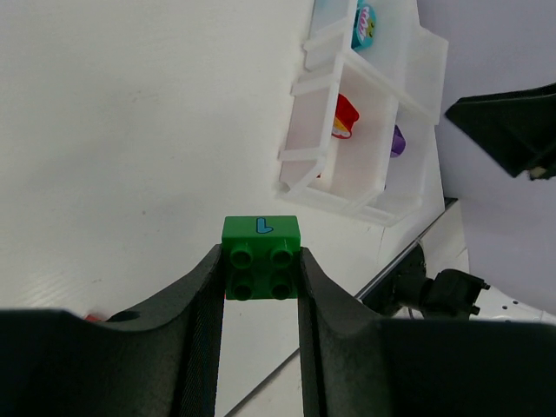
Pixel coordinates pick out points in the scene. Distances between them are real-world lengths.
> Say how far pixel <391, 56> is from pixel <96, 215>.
422 millimeters
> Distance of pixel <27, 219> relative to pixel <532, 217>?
830 millimeters
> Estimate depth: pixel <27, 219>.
282 millimeters
